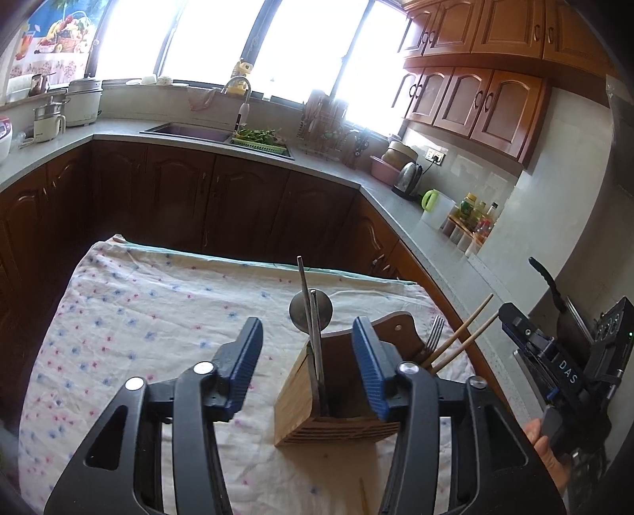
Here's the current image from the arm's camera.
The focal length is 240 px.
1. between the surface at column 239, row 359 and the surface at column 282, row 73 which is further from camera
the surface at column 282, row 73
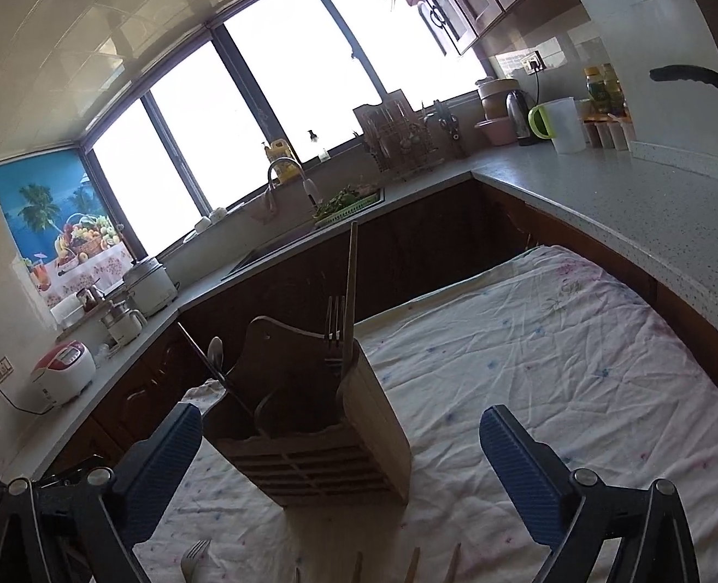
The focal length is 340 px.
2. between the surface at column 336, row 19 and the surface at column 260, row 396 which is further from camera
the surface at column 336, row 19
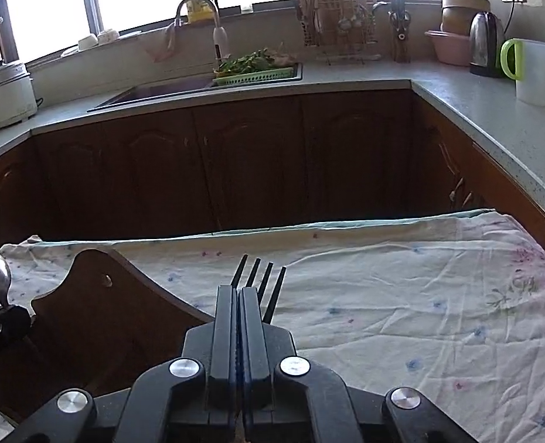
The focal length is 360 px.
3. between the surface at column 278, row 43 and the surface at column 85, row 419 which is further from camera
the surface at column 278, row 43
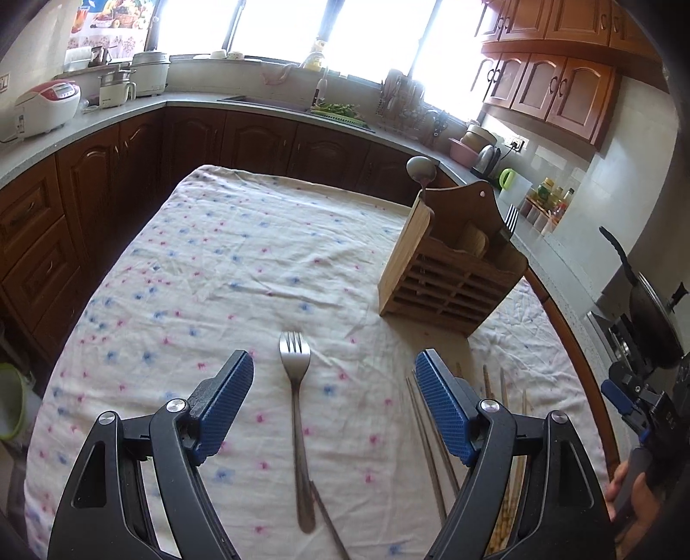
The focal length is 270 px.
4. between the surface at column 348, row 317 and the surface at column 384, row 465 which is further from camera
the surface at column 348, row 317
